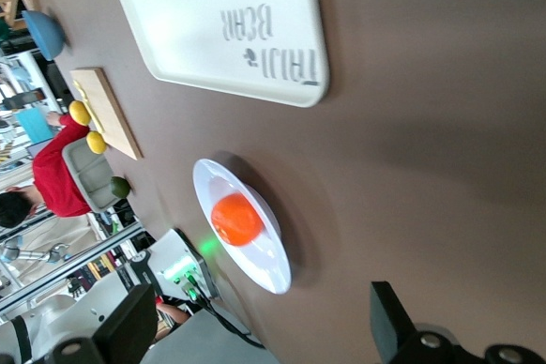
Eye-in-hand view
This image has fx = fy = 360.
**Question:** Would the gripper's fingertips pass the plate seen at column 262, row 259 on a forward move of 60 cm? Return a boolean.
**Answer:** true

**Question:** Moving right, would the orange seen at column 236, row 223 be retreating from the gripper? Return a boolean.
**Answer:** false

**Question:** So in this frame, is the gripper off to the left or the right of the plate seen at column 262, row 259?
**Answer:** right

